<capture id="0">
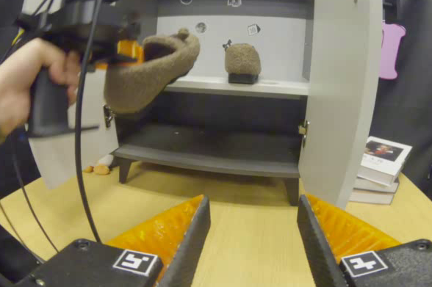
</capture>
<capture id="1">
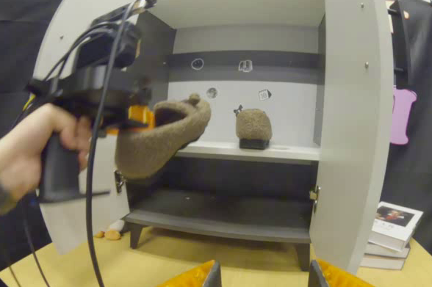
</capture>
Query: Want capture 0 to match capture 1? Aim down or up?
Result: up
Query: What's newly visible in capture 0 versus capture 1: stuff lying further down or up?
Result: down
